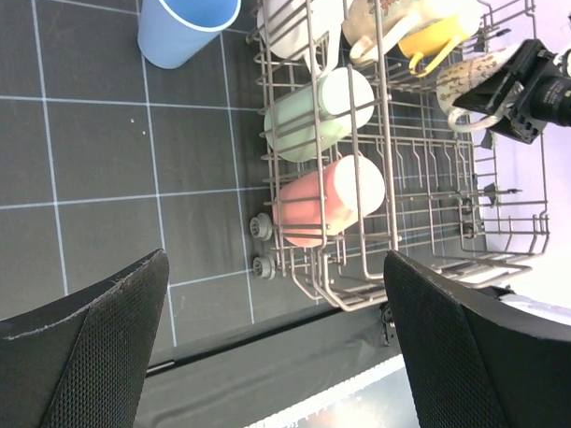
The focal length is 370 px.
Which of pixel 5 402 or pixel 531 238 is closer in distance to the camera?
pixel 5 402

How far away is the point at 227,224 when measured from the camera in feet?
1.559

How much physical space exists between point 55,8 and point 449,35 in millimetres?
516

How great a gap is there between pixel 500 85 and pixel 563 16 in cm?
36.1

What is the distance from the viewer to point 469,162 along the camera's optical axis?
73.1 cm

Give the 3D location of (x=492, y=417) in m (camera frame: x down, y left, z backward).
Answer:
(0.043, -0.044, -0.077)

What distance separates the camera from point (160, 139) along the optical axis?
43.5 cm

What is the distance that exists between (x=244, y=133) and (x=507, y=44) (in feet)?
2.066

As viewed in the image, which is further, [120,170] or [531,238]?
[531,238]

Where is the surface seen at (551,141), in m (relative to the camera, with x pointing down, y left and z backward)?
(-0.141, -0.520, -0.710)

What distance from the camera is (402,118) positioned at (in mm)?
665

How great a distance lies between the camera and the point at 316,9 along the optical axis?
0.379 metres

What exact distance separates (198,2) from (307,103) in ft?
0.551

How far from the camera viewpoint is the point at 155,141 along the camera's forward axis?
432mm

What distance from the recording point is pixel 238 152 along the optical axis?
0.489 metres

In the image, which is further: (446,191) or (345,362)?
(446,191)

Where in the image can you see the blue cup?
[185,21]

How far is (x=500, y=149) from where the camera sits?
2.598 ft
